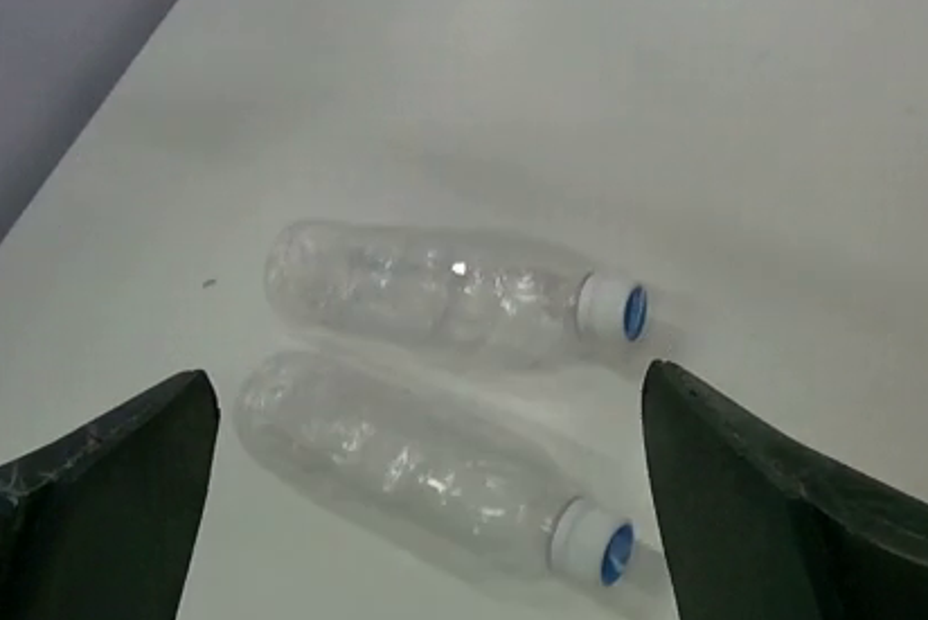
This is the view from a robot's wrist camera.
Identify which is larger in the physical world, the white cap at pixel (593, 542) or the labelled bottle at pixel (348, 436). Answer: The labelled bottle
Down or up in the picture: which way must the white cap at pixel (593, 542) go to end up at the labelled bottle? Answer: Up
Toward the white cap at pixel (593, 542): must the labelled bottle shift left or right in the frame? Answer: Right
